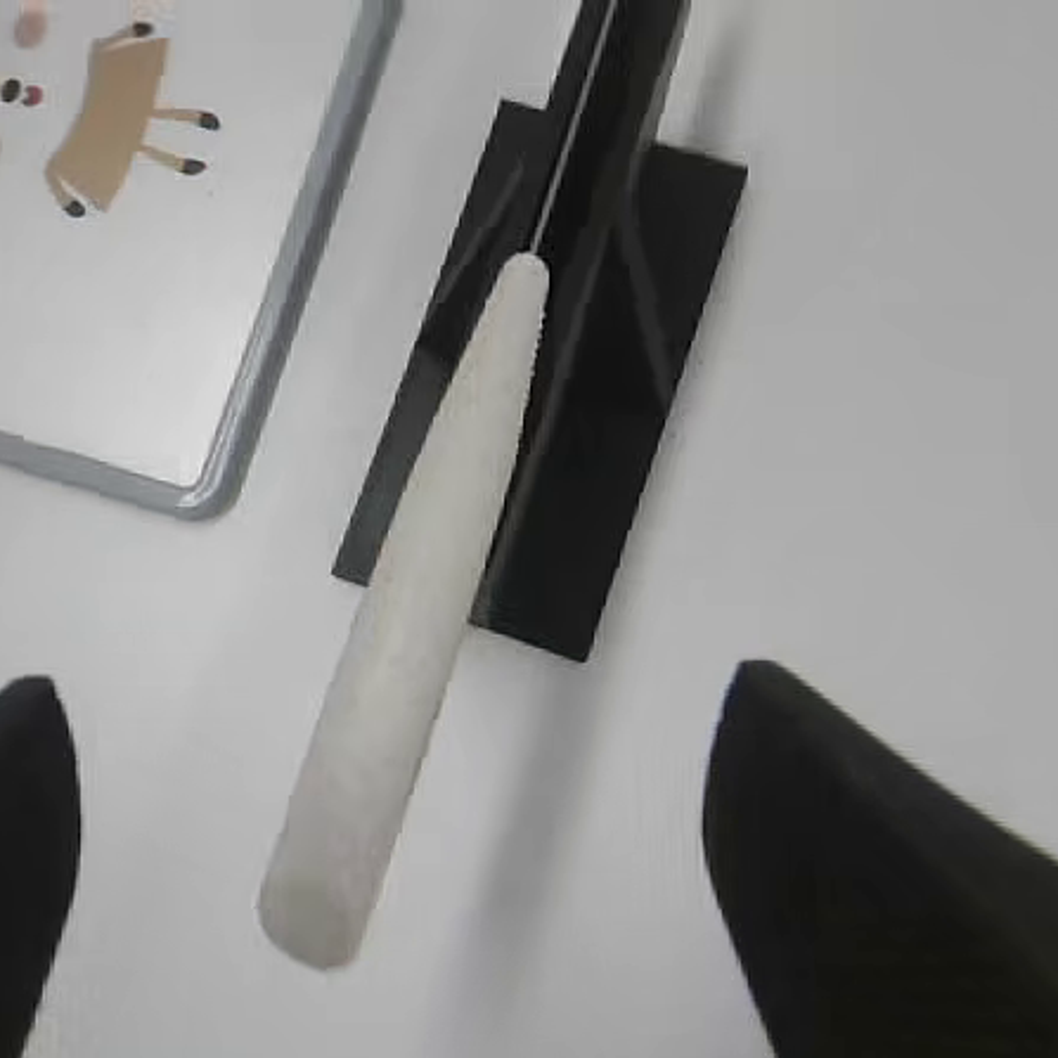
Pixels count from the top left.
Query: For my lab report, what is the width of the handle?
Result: 1.9 centimeters
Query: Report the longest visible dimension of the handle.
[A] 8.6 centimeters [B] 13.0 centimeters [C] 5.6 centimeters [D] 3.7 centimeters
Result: [B]
